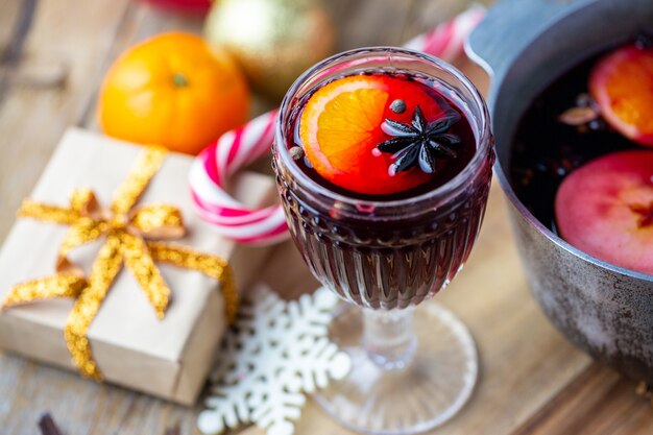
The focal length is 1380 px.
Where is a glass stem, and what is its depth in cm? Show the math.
Pixel: (389, 337)
Edges: (383, 310), (396, 368)
Size in the image = √((396 − 383)² + (368 − 310)²) = 59 px
True size ≈ 2.4 cm
Depth = focal length × true size ÷ size in the image = 1380 × 2.4 ÷ 59 = 56.1 cm
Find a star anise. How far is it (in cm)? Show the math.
Pixel: (419, 141)
Edges: (381, 151), (459, 119)
Size in the image = √((459 − 381)² + (151 − 119)²) = 84 px
True size ≈ 2.7 cm
Depth = focal length × true size ÷ size in the image = 1380 × 2.7 ÷ 84 = 44.4 cm
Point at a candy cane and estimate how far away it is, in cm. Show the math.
Pixel: (260, 146)
Edges: (199, 213), (481, 6)
Size in the image = √((481 − 199)² + (213 − 6)²) = 350 px
True size ≈ 14.1 cm
Depth = focal length × true size ÷ size in the image = 1380 × 14.1 ÷ 350 = 55.6 cm
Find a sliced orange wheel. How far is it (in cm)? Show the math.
Pixel: (361, 131)
Edges: (328, 179), (396, 78)
Size in the image = √((396 − 328)² + (179 − 78)²) = 122 px
True size ≈ 4.0 cm
Depth = focal length × true size ÷ size in the image = 1380 × 4.0 ÷ 122 = 45.2 cm
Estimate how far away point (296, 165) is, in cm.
44.8
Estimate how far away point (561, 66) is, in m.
0.538
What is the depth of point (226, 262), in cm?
54.5
